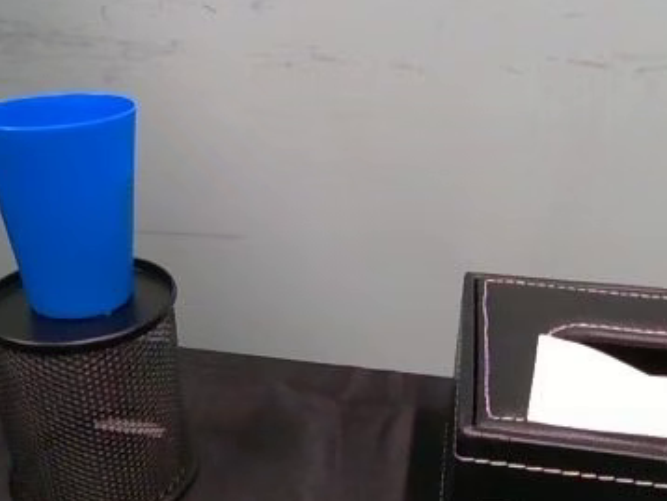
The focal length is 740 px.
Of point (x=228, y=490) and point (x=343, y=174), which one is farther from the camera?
point (x=343, y=174)
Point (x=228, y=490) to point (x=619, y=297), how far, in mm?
197 mm
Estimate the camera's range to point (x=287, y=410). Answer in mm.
396 mm
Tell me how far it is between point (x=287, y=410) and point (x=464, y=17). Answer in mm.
403 mm
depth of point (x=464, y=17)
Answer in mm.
646 mm
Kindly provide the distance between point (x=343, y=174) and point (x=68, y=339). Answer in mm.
468 mm
